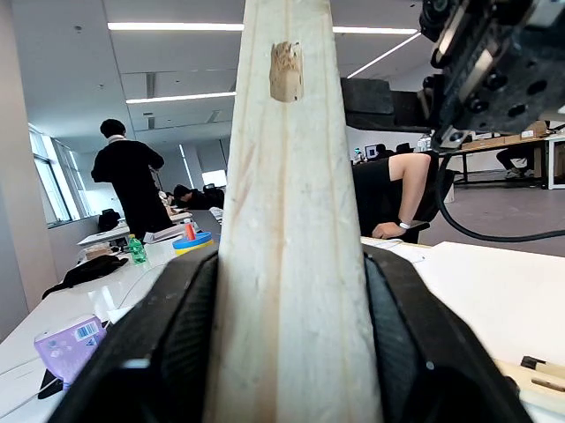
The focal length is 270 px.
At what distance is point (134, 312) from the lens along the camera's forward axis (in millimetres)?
56

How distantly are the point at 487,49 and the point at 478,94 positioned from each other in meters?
0.01

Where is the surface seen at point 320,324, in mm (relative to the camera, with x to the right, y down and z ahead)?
(8, 23, 67)

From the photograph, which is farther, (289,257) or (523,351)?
(523,351)

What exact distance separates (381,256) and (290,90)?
0.07 meters

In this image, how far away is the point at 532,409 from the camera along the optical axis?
0.28m

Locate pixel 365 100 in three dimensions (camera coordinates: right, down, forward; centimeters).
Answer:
(3.7, -6.4, 13.0)

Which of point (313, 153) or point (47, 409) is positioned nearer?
point (313, 153)

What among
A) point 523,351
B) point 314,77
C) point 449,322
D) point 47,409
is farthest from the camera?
point 47,409

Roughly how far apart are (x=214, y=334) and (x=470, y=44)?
14.2 centimetres

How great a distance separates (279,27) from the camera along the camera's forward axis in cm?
11.4

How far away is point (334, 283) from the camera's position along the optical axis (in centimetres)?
7.1

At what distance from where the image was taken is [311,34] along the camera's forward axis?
0.369ft

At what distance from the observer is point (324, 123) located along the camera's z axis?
0.09 m

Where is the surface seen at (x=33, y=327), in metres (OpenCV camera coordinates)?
(-0.799, 0.302, 0.830)

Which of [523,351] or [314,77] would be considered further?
[523,351]

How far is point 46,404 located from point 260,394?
631 millimetres

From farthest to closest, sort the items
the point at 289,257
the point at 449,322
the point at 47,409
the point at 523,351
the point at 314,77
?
the point at 47,409 > the point at 523,351 > the point at 314,77 > the point at 289,257 > the point at 449,322

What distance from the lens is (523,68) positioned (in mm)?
92

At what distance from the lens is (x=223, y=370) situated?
0.07 metres

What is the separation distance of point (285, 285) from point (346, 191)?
35mm

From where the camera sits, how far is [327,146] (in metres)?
0.09

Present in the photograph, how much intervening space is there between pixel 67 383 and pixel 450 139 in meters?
0.68
